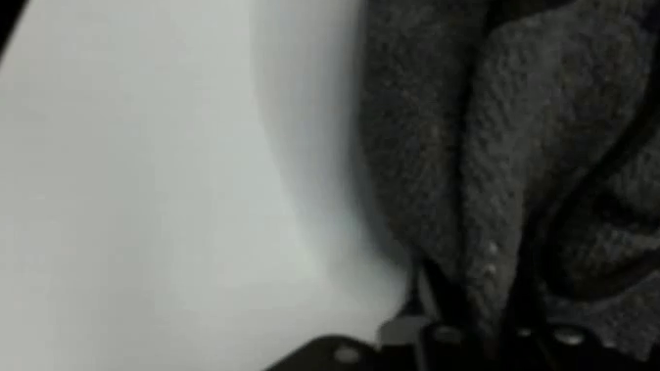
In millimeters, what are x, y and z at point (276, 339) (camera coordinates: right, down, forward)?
(-13, 39, 179)

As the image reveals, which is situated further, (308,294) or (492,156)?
(308,294)

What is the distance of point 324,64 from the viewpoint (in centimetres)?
19.6

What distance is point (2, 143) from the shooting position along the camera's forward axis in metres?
0.195

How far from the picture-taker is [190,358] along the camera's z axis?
0.587 feet

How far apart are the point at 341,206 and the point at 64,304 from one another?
76mm

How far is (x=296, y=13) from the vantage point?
7.86 inches

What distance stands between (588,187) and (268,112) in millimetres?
86

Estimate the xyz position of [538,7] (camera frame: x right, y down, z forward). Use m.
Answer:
(0.038, -0.033, 0.135)

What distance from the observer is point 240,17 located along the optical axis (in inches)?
7.88

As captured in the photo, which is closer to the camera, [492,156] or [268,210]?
[492,156]

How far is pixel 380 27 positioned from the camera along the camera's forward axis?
153mm

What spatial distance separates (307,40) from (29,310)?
0.335 feet

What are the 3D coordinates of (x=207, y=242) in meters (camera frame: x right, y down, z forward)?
(-0.032, 0.015, 0.186)

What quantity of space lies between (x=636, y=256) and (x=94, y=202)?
132 mm

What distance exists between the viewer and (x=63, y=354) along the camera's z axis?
181 millimetres

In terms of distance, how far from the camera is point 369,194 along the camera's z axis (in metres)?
0.187

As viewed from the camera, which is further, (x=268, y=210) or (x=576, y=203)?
(x=268, y=210)

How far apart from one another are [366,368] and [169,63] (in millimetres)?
115

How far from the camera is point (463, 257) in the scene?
144mm

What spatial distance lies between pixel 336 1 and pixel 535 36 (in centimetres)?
7.8
